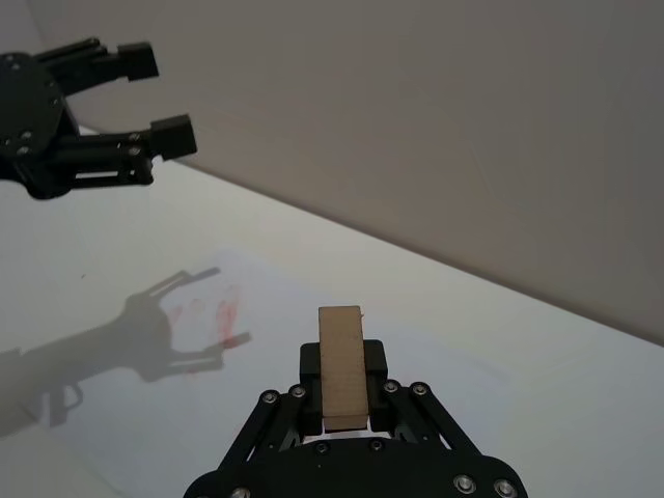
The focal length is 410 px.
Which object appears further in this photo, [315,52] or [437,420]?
[315,52]

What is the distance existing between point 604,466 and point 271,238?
32.0cm

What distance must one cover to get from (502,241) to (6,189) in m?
0.533

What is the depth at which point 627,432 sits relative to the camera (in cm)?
28.0

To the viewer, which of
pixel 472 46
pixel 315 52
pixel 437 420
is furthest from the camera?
pixel 315 52

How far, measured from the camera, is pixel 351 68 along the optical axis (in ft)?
1.131

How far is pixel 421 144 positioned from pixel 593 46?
0.136 m

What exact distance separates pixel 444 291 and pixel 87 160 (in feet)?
0.961

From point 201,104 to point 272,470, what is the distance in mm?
439

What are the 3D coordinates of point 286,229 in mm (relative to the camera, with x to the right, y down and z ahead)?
(-49, -20, 421)

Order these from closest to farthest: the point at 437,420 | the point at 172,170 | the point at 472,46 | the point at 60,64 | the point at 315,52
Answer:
the point at 437,420, the point at 60,64, the point at 472,46, the point at 315,52, the point at 172,170

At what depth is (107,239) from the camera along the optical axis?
0.400 m

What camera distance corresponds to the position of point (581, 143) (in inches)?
11.31

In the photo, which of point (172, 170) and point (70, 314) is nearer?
point (70, 314)

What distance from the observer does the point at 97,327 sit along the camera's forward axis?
32.9cm

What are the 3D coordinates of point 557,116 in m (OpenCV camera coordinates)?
(0.158, -0.093, 0.285)

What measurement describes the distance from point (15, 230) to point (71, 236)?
0.202 ft

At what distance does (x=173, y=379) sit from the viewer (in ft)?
0.976

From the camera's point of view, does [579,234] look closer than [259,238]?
Yes

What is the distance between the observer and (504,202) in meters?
0.344

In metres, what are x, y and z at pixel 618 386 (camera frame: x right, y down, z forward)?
(0.215, 0.104, 0.305)

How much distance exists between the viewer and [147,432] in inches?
10.68

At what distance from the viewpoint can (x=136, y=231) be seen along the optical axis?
40.8cm
